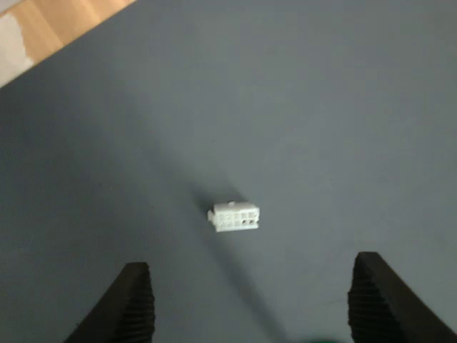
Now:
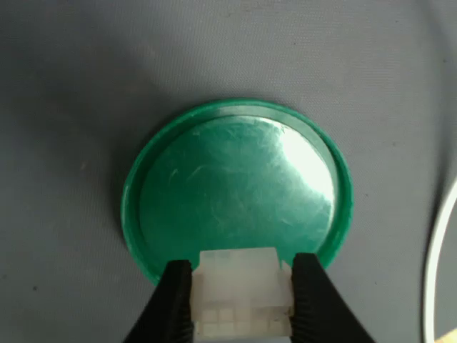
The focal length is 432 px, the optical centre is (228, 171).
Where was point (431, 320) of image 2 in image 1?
out of view
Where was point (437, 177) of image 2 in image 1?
out of view
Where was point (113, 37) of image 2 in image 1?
[276, 311]
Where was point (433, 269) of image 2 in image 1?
out of view
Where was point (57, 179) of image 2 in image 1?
out of view
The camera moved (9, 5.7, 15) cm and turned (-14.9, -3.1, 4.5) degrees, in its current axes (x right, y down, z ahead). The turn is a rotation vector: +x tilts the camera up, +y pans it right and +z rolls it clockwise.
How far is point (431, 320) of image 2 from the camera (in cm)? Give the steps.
Same point in image 1: out of view, so can't triangulate
Depth: about 19.9 cm
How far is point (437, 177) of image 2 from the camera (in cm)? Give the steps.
Same point in image 1: out of view, so can't triangulate
Depth: about 17.4 cm
